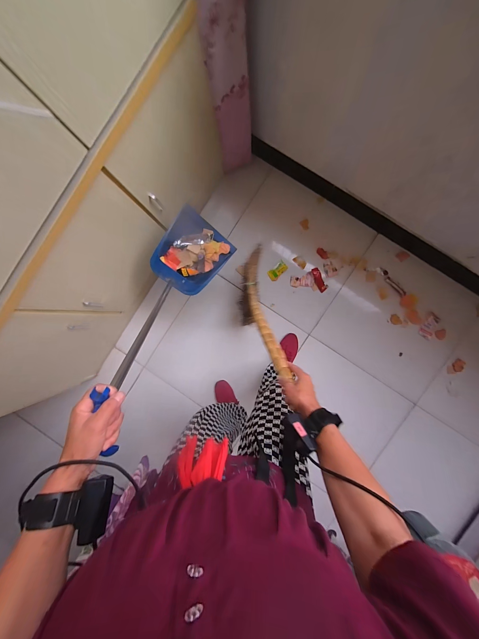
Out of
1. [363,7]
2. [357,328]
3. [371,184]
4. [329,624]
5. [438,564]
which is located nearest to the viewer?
[329,624]

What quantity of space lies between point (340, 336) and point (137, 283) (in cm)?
100.3

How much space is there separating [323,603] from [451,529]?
173.7 centimetres

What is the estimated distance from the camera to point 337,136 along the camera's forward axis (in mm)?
973

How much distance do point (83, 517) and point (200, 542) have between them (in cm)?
19.5

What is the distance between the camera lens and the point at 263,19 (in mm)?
796

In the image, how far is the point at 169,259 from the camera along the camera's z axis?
3.026 ft

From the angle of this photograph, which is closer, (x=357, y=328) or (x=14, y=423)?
(x=357, y=328)

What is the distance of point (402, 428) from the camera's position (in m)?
1.386

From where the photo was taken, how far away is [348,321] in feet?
3.941

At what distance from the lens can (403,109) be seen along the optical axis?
0.781 meters

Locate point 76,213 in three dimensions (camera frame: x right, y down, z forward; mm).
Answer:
(-400, -260, 589)

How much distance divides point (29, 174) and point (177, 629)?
2.214 feet

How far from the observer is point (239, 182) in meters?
1.304

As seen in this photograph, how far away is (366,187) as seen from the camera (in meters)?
1.005

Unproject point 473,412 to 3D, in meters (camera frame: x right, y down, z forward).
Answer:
(1.152, 0.458, 1.182)

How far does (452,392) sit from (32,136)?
5.733 ft

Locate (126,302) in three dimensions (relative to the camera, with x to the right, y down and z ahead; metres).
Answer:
(-0.516, -0.077, 1.094)

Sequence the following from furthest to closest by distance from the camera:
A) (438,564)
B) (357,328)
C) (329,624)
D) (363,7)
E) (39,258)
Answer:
(357,328), (363,7), (39,258), (438,564), (329,624)

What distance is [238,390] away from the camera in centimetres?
126.7

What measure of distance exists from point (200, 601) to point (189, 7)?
3.134 feet

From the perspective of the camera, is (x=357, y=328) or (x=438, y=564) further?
(x=357, y=328)
